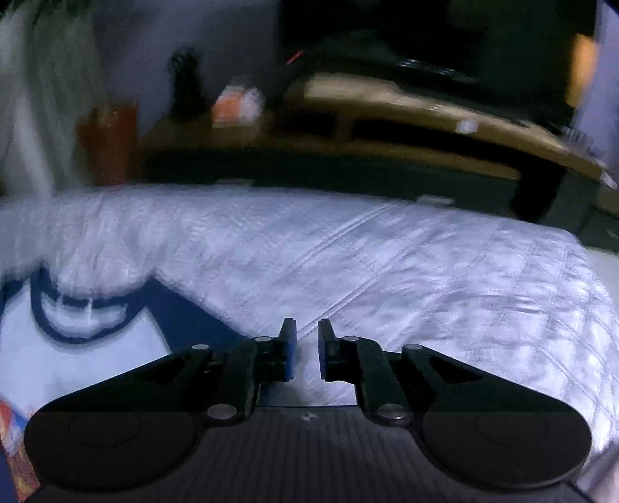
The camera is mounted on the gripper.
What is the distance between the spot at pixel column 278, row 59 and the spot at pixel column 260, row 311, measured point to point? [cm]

About 107.0 cm, straight-line.

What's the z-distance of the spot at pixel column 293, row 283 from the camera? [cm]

Somewhere near 21.8 cm.

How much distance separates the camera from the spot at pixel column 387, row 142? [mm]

I'd say 709 mm.

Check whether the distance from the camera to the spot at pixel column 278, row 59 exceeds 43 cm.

Yes

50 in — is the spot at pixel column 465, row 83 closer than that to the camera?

Yes

